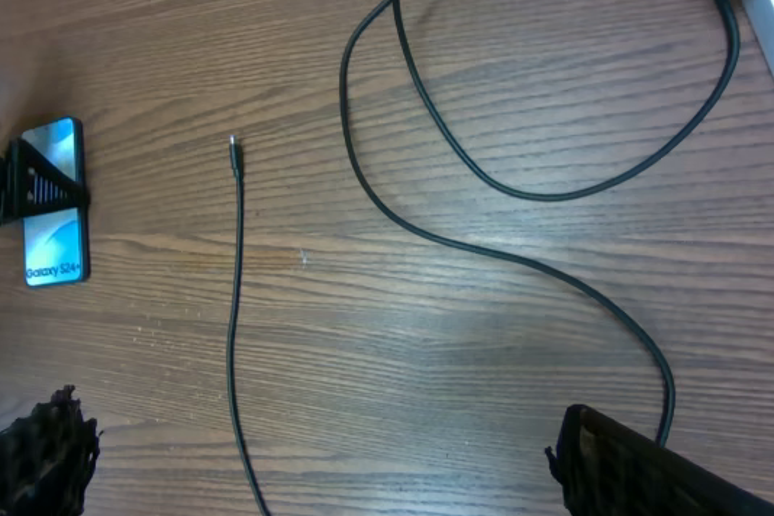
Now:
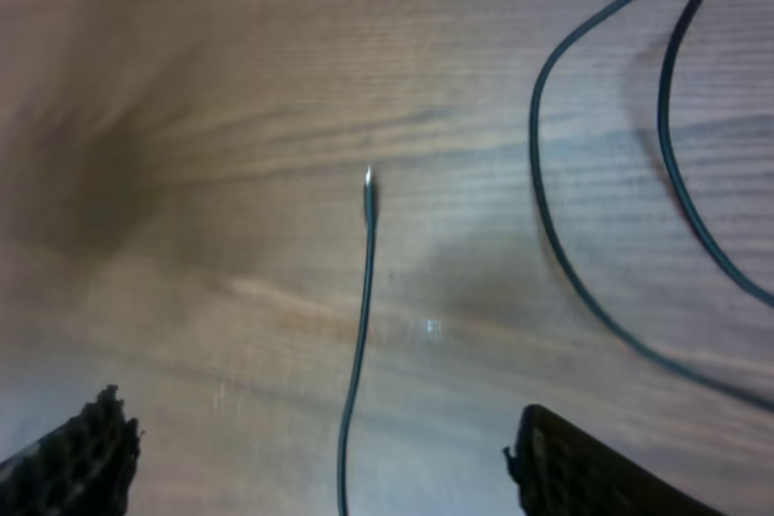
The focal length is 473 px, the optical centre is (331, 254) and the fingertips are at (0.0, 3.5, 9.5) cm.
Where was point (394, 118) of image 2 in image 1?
[252, 95]
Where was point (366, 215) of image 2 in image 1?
[234, 169]
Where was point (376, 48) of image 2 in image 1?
[235, 46]
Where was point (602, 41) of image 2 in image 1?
[383, 24]
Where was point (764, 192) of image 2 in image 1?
[493, 115]
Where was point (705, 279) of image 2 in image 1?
[465, 181]
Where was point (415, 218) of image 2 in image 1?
[270, 167]
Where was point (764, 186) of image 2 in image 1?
[492, 111]
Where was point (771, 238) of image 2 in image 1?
[501, 146]
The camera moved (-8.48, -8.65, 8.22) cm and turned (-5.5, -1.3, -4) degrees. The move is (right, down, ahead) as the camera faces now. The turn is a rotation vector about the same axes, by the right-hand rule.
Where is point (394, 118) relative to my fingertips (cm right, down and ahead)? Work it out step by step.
Same point in image 1: (252, 95)
Lens distortion: small
Without the rotation = (252, 95) rotated by (5.5, 1.3, 4) degrees = (273, 38)
Parallax in x = 273 - 394 = -121 px
Pixels from centre = 273 - 331 = -58 px
Depth = (focal length · move right - pixels from centre · move ahead) / parallax = (473 · (-8.48) - (-58) · 8.22) / (-121) = (-4011.04 - (-476.76)) / (-121) = -3534.28 / (-121) = 29.2 cm
Right of the camera = (x - centre x) · depth / focal length = (394 - 331) · 29.2 / 473 = 3.9 cm
Down from the camera = (y - centre y) · depth / focal length = (118 - 254) · 29.2 / 473 = -8.4 cm
Offset = (right, down, depth) - fingertips = (3.9, -8.4, 29.2) - (0.0, 3.5, 9.5) = (3.9, -11.9, 19.7) cm
Between the fingers? no
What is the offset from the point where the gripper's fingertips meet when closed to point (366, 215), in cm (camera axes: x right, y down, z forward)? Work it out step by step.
Same point in image 1: (234, 169)
Lens distortion: small
Without the rotation = (234, 169) rotated by (5.5, 1.3, 4) degrees = (251, 115)
Parallax in x = 251 - 366 = -115 px
Pixels from centre = 251 - 331 = -80 px
Depth = (focal length · move right - pixels from centre · move ahead) / parallax = (473 · (-8.48) - (-80) · 8.22) / (-115) = (-4011.04 - (-657.6)) / (-115) = -3353.44 / (-115) = 29.2 cm
Right of the camera = (x - centre x) · depth / focal length = (366 - 331) · 29.2 / 473 = 2.2 cm
Down from the camera = (y - centre y) · depth / focal length = (215 - 254) · 29.2 / 473 = -2.4 cm
Offset = (right, down, depth) - fingertips = (2.2, -2.4, 29.2) - (0.0, 3.5, 9.5) = (2.2, -5.9, 19.7) cm
Between the fingers? no
